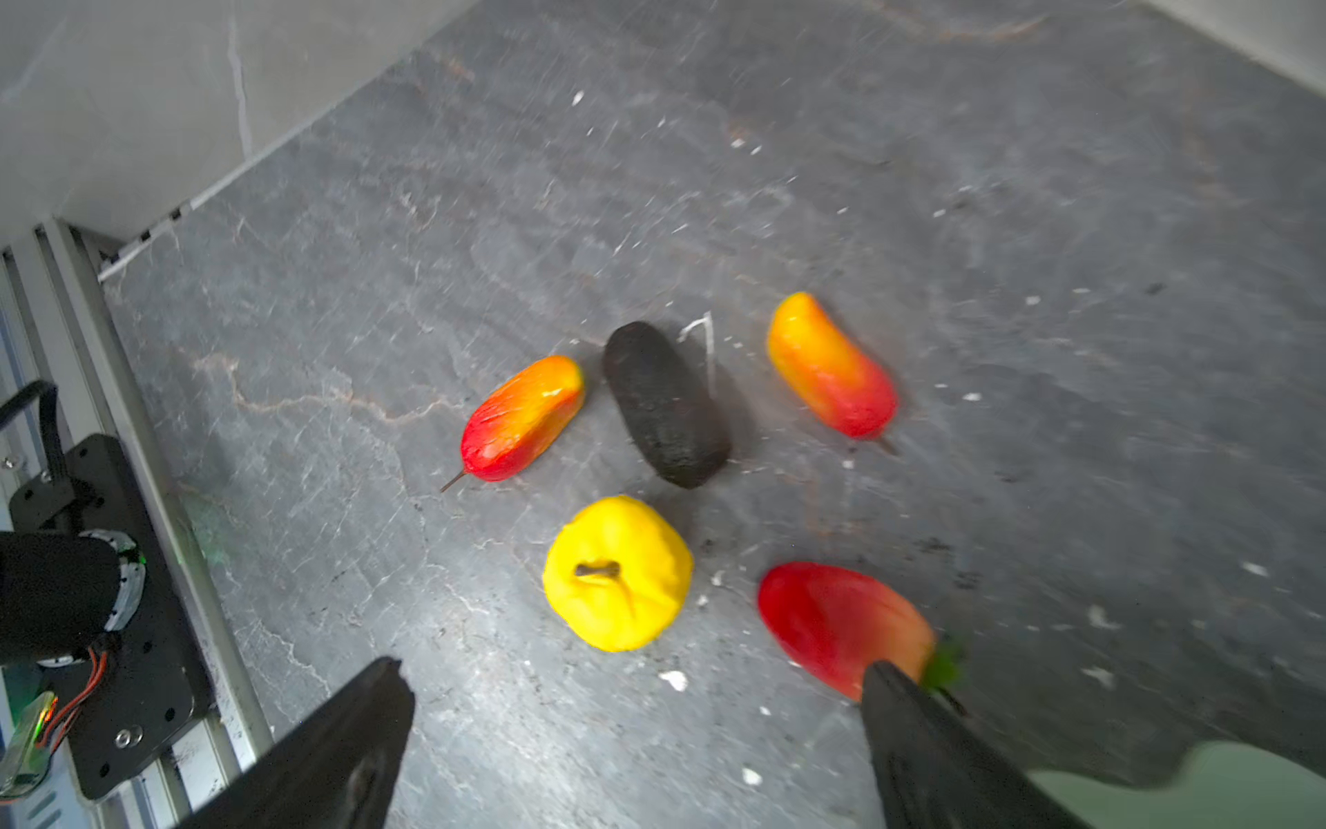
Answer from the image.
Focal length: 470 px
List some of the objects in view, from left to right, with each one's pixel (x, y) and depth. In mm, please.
- red mango: [522, 418], 244 mm
- dark green avocado: [668, 413], 228 mm
- red mango: [834, 622], 196 mm
- red mango: [845, 389], 229 mm

